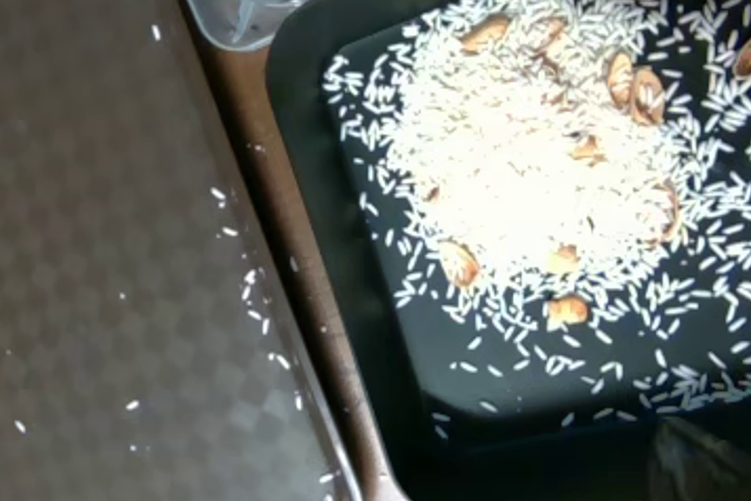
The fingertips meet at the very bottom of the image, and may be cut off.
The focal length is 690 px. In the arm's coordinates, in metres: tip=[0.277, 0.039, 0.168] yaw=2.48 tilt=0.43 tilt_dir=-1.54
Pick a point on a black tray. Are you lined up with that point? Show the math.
Black tray: at (512, 470)
Spot straight below the gripper: (432, 273)
Error right in the image ≈ 0.032 m
Error up in the image ≈ -0.072 m
Image right, in the arm's axes = (cos(yaw), sin(yaw)) = (cos(2.48), sin(2.48)) = (-0.789, 0.614)
Image up, in the arm's axes = (-sin(yaw), cos(yaw)) = (-0.614, -0.789)
Move = error right × image right + error up × image up = 0.032 × (-0.789, 0.614) + (-0.072) × (-0.614, -0.789) = (0.019, 0.076) m
New position = tip + move = (0.277, 0.039) + (0.019, 0.076) = (0.296, 0.115) m
Distance to move = √(0.019² + 0.076²) = 0.078 m
Lined up (within 0.02 m)? 0.078 ≥ 0.02, so no
